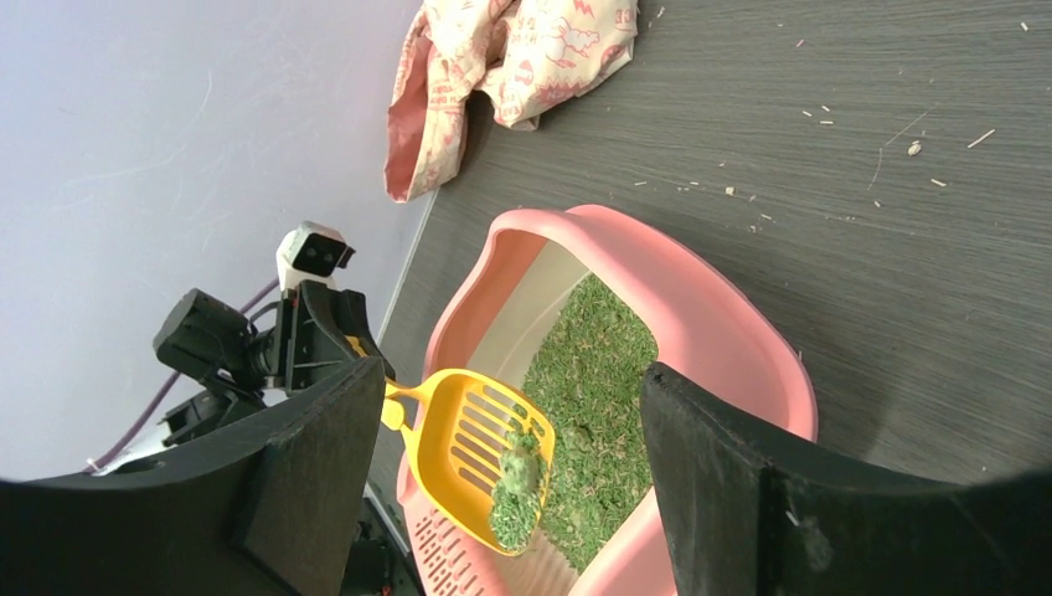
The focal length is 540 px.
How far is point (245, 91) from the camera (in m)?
0.675
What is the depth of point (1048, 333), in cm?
27.7
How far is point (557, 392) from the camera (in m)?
0.493
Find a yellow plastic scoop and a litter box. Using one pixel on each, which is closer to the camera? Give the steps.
Yellow plastic scoop: at (473, 406), depth ≈ 37.6 cm
Litter box: at (685, 323), depth ≈ 28.3 cm
Comparison: 28.3 < 37.6
Answer: litter box
